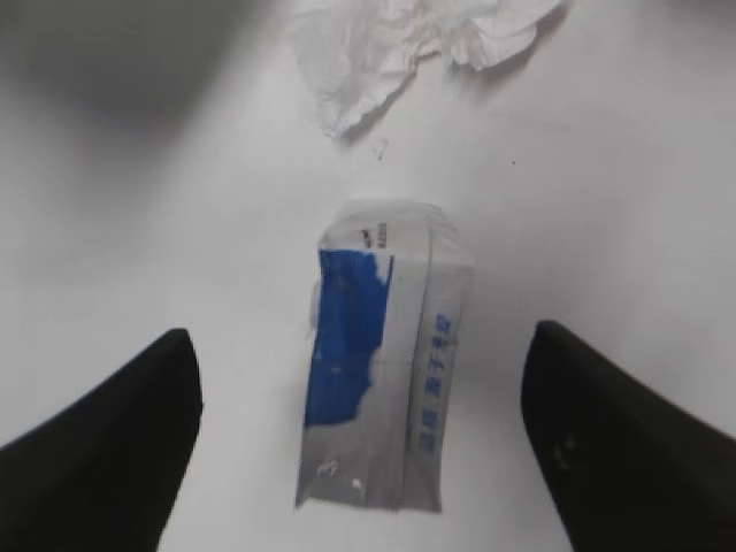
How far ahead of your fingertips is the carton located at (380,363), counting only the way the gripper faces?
0.012 meters.
